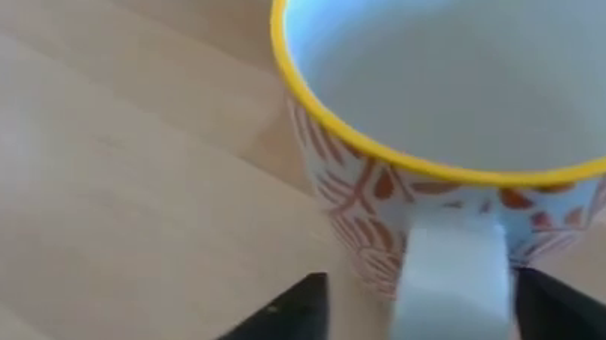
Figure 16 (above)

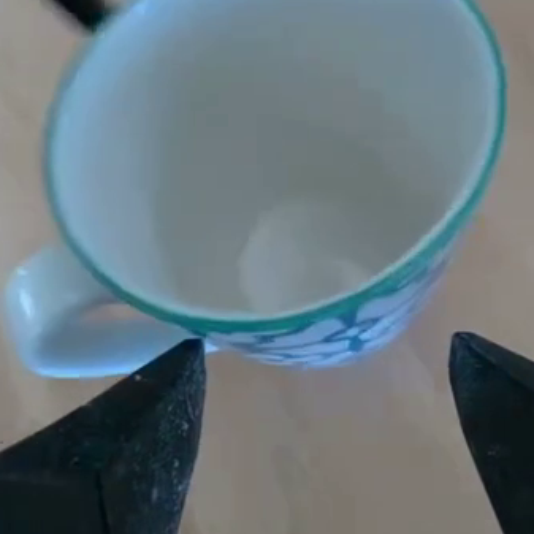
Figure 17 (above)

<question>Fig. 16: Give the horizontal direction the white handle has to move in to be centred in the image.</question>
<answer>left</answer>
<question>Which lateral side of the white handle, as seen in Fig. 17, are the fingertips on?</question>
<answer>right</answer>
